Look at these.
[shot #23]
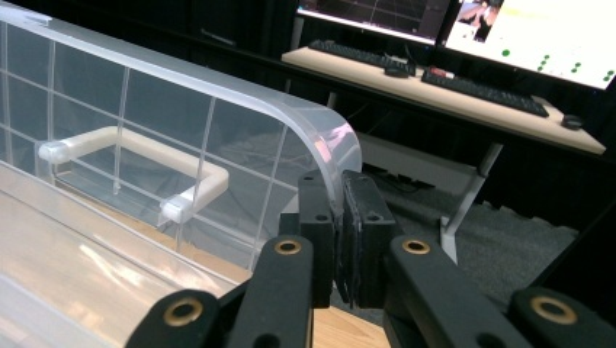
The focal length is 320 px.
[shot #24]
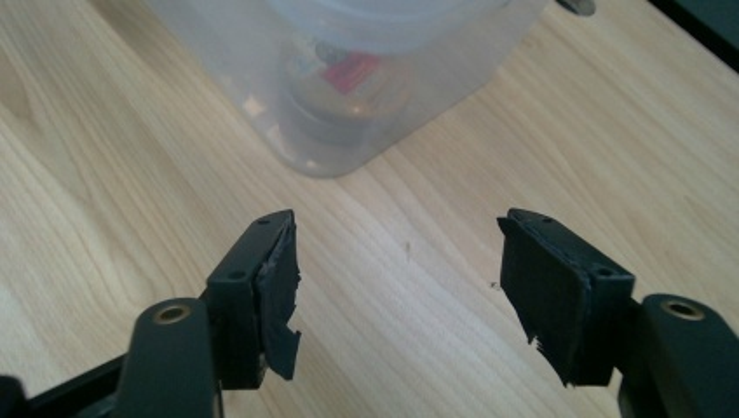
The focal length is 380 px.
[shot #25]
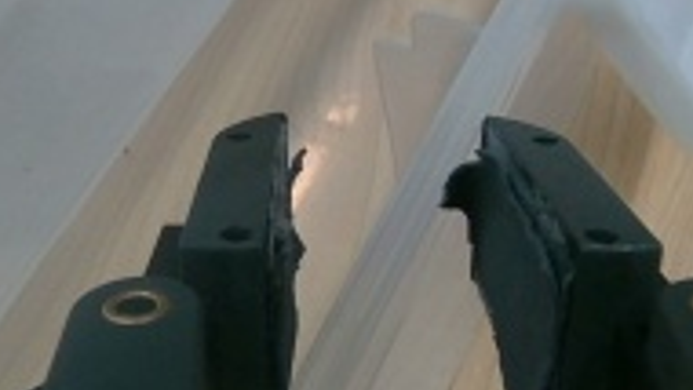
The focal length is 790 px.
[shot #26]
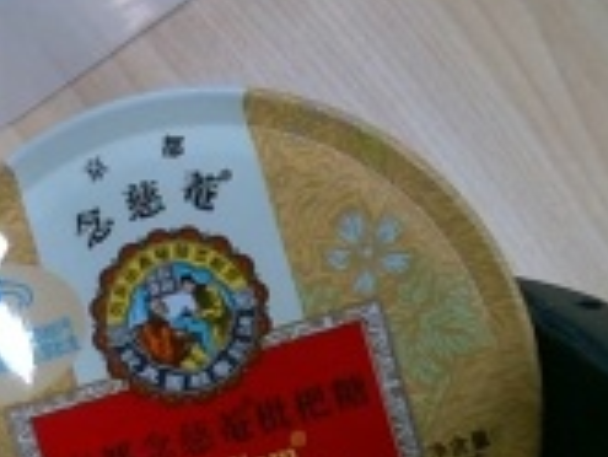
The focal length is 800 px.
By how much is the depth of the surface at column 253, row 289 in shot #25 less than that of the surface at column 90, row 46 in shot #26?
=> 124 mm
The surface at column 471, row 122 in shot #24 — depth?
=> approximately 237 mm
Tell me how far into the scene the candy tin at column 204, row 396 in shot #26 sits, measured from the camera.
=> approximately 78 mm
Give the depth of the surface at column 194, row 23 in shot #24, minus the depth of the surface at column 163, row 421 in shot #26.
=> 109 mm
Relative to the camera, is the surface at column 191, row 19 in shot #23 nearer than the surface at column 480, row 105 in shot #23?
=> no
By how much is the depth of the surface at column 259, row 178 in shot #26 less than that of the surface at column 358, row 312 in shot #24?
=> 89 mm
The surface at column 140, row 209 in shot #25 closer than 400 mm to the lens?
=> yes
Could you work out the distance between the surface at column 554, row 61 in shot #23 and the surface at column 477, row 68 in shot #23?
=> approximately 263 mm
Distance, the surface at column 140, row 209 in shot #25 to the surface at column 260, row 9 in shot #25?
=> approximately 81 mm
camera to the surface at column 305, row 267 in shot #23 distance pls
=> approximately 64 mm
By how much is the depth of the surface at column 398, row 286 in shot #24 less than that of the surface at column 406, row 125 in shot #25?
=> 49 mm
